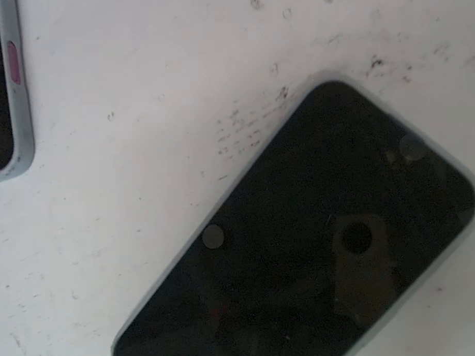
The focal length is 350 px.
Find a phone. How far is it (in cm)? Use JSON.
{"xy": [346, 211], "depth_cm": 12.8}
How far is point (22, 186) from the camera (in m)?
0.18
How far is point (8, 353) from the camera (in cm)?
18.4
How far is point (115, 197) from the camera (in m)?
0.17
